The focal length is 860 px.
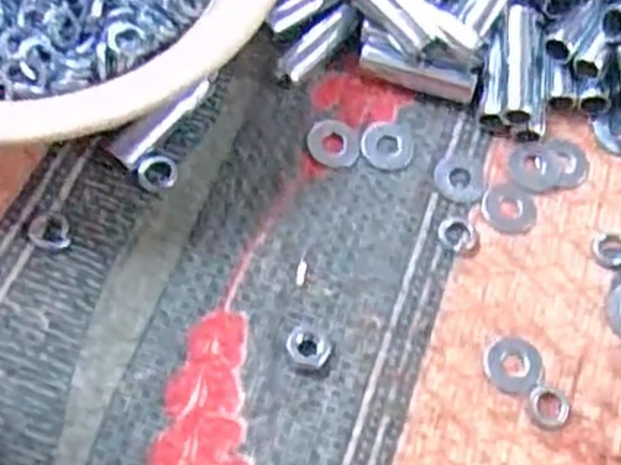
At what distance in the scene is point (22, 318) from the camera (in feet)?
0.854

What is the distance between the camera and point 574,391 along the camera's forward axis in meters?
0.269

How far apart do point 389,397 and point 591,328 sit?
7.2 cm

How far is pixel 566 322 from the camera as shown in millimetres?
279

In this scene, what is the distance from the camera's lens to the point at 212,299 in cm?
27.5

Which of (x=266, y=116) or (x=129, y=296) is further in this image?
(x=266, y=116)

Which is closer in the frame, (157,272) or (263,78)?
(157,272)

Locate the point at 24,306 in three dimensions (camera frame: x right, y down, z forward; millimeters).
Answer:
(-86, 22, 263)

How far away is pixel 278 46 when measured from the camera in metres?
0.307

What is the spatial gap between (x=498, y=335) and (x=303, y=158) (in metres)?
0.089

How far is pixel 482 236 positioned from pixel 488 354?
42mm

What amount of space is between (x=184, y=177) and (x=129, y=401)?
0.254 feet

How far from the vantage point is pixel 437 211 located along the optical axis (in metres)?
0.293

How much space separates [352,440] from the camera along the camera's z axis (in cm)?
25.7

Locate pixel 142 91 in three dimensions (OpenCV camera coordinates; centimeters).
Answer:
(-4.9, -4.1, 25.3)

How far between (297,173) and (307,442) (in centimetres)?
9.1

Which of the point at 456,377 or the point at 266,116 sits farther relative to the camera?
the point at 266,116

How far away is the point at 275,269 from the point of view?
28.0 centimetres

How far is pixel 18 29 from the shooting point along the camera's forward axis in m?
0.271

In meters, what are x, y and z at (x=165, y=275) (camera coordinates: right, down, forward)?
(-0.046, 0.014, 0.276)

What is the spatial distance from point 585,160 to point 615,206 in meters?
0.020
